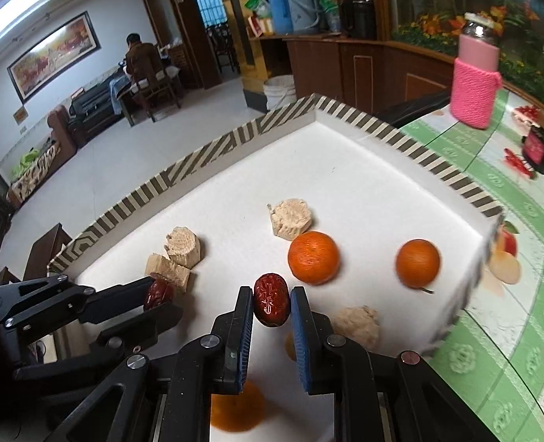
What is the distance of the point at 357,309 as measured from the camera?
12.0 cm

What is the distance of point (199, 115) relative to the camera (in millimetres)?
2377

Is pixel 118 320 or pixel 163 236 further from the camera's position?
pixel 163 236

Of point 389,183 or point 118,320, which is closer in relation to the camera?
point 118,320

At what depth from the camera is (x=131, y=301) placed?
0.417 ft

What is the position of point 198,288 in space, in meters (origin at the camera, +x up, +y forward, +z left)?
(-0.047, 0.160, 0.052)

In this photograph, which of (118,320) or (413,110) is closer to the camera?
(118,320)

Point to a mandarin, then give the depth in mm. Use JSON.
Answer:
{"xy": [314, 256], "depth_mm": 136}

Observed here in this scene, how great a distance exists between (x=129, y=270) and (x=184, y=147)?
1972 mm

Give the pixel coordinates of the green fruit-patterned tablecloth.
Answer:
(520,327)

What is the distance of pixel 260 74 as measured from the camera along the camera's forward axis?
1755 mm

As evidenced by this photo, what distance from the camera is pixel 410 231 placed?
0.163 m

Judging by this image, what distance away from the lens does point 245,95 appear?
212.9 cm

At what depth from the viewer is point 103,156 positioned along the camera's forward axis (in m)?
2.380

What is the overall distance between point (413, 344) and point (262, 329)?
0.311 feet

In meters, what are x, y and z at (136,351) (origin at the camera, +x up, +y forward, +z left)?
(-0.068, 0.100, 0.072)

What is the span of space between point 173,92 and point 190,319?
3.235 m

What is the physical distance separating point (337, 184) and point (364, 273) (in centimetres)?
8.4

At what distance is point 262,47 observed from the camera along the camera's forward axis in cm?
150.8
